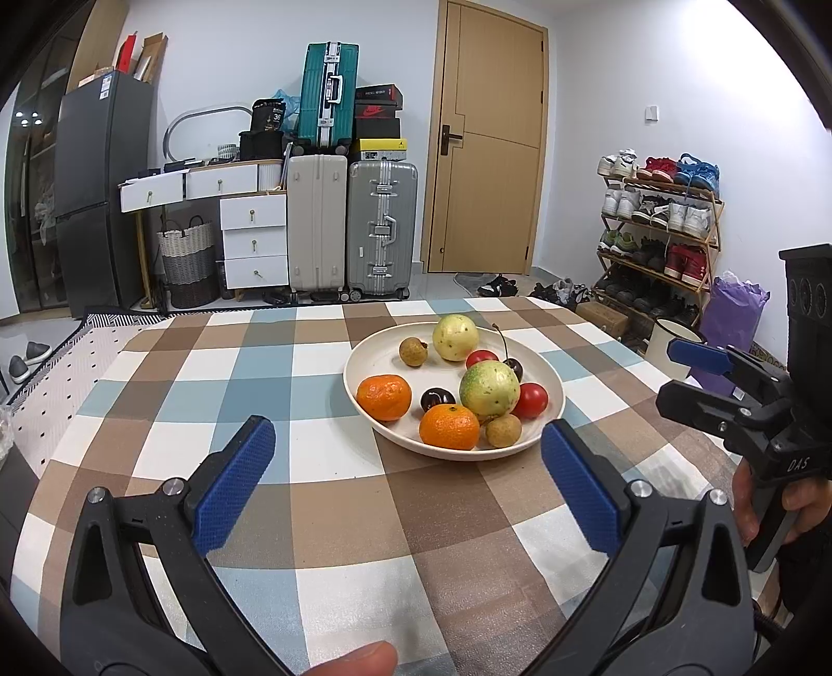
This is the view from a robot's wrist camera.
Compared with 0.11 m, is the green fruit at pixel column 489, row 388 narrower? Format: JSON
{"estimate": true}
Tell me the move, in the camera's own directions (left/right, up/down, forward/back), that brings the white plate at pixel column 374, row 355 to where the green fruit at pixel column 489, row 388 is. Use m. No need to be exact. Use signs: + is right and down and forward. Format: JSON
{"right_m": 0.12, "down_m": 0.02, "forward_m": -0.12}
